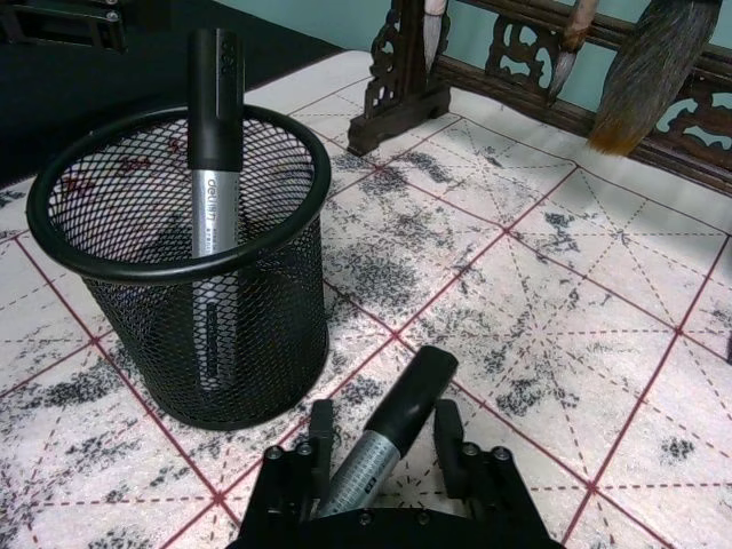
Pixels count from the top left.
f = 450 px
(1) Which is nearer to the camera, would you say: the point at (x=694, y=347) or the marker near (x=418, y=376)?
Solution: The marker near (x=418, y=376)
(2) How much further from the lens than the point at (x=137, y=312) is the point at (x=622, y=420) in centimeters? Round it. Say it as you would aloud.
Solution: Six centimetres
(3) How far is the marker near (x=418, y=376) located from the point at (x=653, y=478) in centimeters? Round it. Say it as you would aloud.
Solution: Ten centimetres
(4) need distance the point at (x=622, y=420) to the point at (x=81, y=493)
Use centimeters. Round it. Say it as you would aloud.
Solution: Twenty-two centimetres
(5) which is deeper the point at (x=382, y=493) or the point at (x=721, y=326)
Solution: The point at (x=721, y=326)
